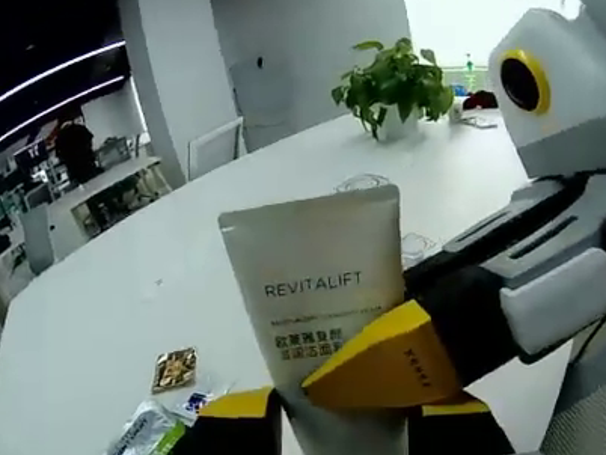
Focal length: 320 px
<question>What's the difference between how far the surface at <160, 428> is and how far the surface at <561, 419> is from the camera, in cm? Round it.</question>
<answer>Roughly 10 cm farther from the camera.</answer>
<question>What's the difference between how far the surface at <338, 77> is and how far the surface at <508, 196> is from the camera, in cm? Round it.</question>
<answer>Roughly 221 cm farther from the camera.</answer>
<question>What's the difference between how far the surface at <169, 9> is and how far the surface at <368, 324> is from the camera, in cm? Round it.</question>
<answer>Roughly 215 cm farther from the camera.</answer>
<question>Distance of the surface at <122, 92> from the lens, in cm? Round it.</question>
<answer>Looks like 515 cm.</answer>
